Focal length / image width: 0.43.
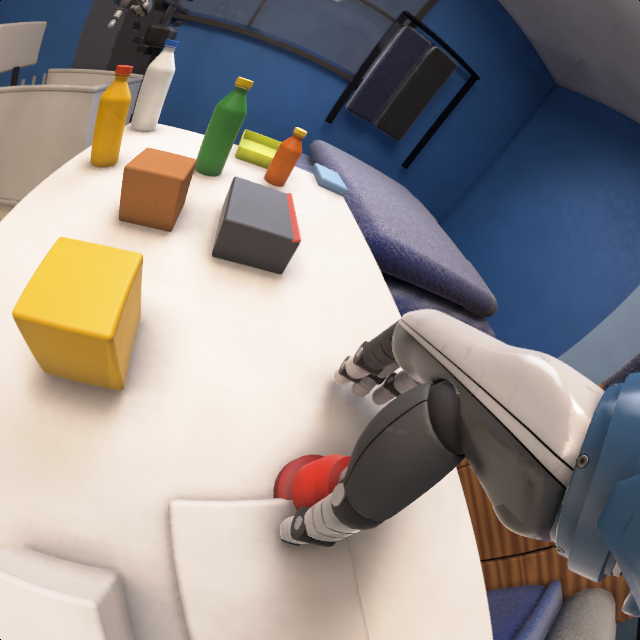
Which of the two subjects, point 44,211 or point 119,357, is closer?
point 119,357

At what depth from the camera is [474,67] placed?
1247 millimetres

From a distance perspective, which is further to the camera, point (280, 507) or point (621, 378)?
point (621, 378)

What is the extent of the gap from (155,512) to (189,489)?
0.033 meters

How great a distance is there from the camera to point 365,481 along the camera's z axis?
0.326ft

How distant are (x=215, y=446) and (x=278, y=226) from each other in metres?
0.259

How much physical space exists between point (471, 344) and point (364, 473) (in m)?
0.068

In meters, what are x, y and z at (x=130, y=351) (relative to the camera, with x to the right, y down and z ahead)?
(-0.158, 0.026, 0.188)

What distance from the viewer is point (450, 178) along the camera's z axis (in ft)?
6.996

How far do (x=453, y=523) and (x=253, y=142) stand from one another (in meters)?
0.996

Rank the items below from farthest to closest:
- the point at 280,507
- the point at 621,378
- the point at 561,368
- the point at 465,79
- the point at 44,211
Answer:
the point at 465,79, the point at 621,378, the point at 44,211, the point at 280,507, the point at 561,368

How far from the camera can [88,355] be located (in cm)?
13.0

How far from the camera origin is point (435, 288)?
1.009 metres

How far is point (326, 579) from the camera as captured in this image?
142 millimetres

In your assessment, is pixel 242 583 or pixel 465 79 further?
pixel 465 79

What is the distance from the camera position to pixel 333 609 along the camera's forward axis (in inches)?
4.89

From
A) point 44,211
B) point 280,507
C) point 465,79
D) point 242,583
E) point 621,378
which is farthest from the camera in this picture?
point 465,79

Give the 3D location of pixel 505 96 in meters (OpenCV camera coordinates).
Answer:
(1.642, -1.979, 1.419)

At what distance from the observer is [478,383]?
0.080 metres

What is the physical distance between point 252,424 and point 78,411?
0.150m

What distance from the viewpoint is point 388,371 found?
0.253m

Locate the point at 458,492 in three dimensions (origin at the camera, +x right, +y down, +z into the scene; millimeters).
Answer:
(182, 227, 276)

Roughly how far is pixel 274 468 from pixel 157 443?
0.321 ft
